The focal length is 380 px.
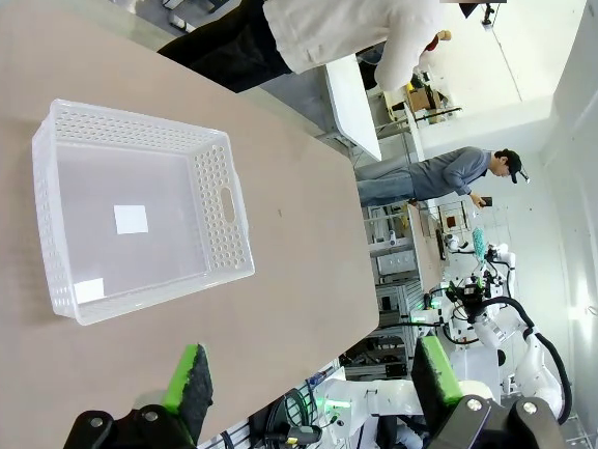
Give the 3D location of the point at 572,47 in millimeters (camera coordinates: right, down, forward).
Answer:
(2479, -1632, 2488)

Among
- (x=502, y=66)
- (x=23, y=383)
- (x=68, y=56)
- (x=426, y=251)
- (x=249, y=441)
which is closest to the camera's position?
(x=23, y=383)

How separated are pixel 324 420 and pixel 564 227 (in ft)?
13.360

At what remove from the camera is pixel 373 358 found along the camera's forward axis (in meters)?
2.882

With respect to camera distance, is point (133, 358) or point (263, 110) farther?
point (263, 110)

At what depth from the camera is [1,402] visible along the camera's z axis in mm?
241

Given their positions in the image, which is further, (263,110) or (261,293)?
(263,110)

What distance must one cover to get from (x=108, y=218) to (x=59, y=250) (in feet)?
0.449

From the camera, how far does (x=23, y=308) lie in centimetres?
29.1

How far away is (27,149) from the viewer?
0.323m

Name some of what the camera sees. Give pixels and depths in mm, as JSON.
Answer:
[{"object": "basket", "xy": [137, 213], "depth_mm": 453}]

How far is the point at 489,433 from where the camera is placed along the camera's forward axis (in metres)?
0.076

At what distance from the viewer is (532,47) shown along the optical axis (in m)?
3.182

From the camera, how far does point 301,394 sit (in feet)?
3.165

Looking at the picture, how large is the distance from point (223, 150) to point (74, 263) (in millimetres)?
267

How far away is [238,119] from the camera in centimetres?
70.1

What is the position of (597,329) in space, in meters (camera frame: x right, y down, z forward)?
(2.990, 1.028, 2.803)

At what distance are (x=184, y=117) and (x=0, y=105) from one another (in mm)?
307
